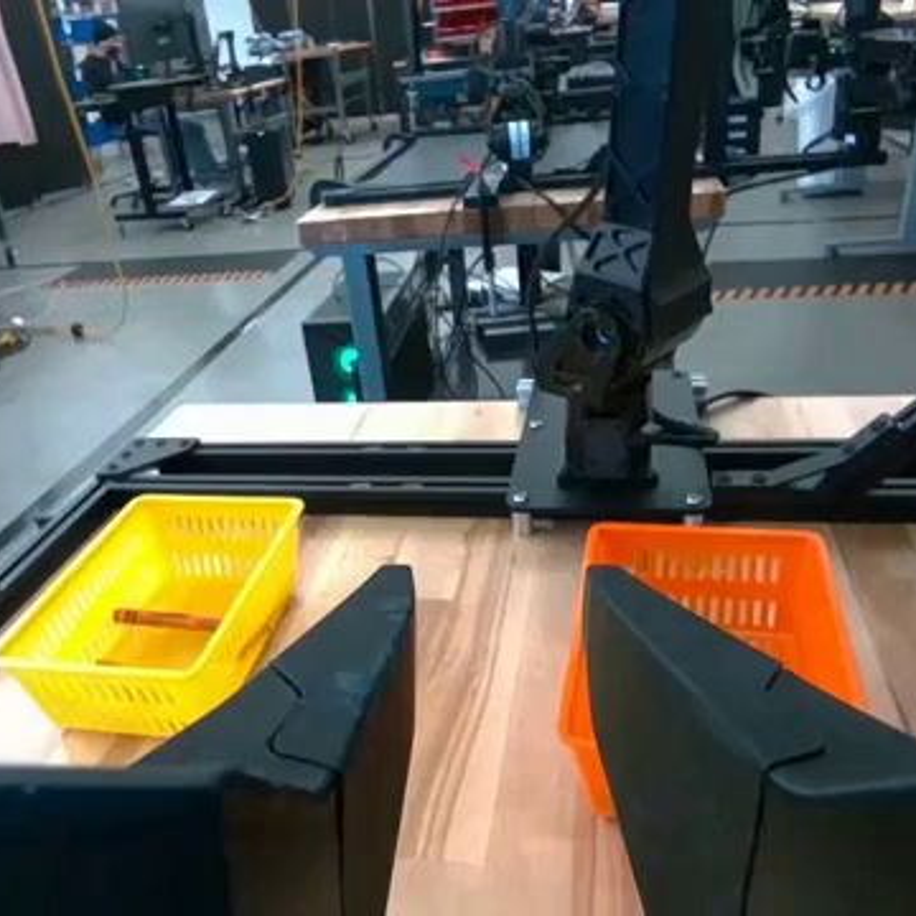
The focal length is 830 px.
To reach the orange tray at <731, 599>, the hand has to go right.
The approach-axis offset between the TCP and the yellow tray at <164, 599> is 35.0cm.
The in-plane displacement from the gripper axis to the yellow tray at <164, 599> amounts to 17.7cm left and 19.5cm down.
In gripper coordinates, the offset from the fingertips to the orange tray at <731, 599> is 14.2cm right, 15.4cm down and 27.8cm forward.
